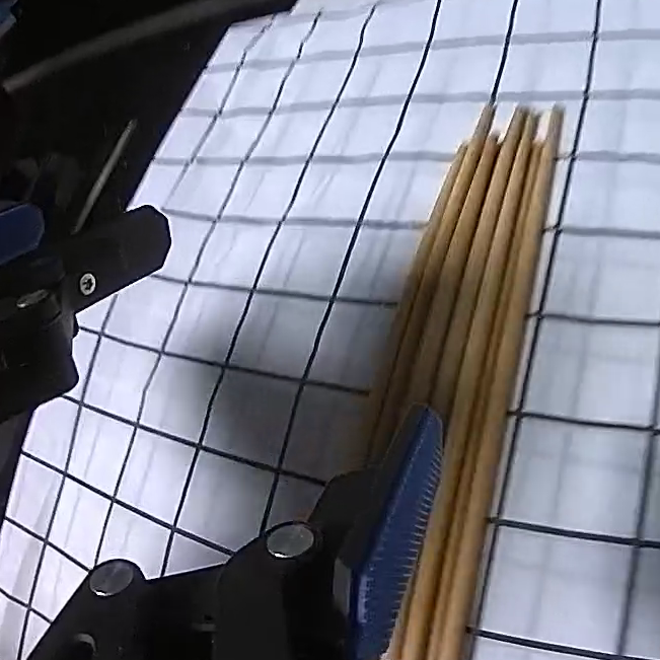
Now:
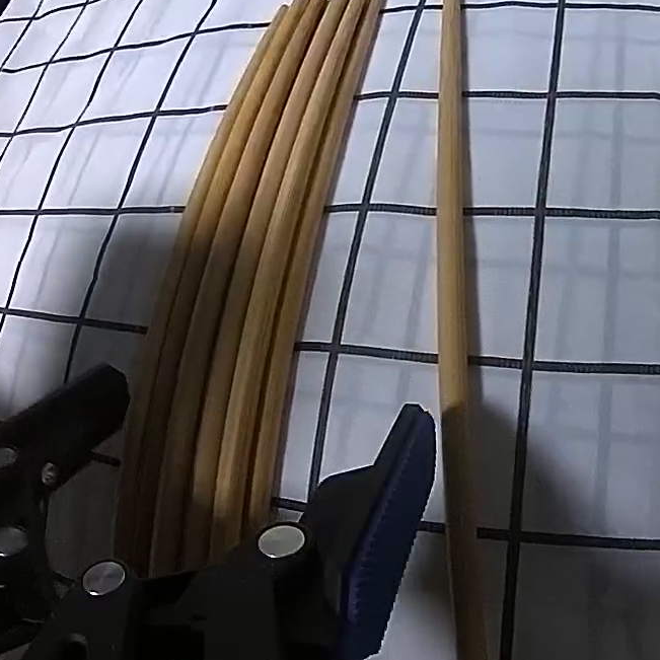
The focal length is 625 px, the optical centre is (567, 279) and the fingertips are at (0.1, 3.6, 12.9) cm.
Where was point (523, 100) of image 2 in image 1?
[651, 239]
